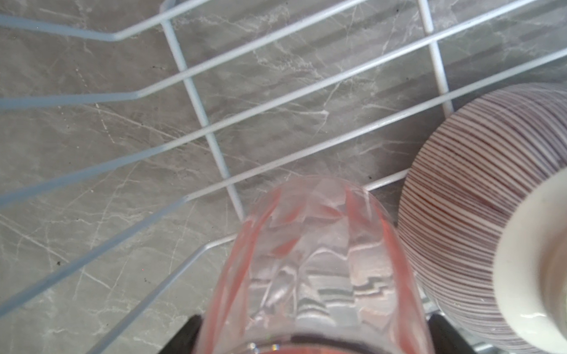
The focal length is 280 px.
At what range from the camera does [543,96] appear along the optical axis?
95 millimetres

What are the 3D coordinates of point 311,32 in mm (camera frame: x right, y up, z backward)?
(15, 70, -145)

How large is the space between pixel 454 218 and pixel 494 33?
0.102m

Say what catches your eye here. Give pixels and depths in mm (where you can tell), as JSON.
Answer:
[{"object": "striped white bowl", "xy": [535, 204], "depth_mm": 79}, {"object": "pink tumbler", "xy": [312, 273]}]

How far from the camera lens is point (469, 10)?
13.1 cm

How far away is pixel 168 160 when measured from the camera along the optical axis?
0.559 feet

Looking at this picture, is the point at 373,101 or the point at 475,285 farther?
the point at 373,101

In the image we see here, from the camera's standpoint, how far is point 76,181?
18.1 centimetres

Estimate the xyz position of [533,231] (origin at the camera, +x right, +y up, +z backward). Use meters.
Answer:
(0.077, -0.016, -0.079)

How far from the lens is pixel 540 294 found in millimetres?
81

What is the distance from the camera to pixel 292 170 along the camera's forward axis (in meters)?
0.162

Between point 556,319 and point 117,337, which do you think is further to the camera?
point 117,337

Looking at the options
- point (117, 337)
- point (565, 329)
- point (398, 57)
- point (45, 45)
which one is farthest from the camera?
point (117, 337)

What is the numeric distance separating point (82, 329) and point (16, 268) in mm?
53

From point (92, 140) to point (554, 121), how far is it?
8.55 inches

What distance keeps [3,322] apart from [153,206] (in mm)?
132

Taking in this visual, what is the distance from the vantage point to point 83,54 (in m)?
0.164

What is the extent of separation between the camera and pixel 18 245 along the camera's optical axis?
0.195 m
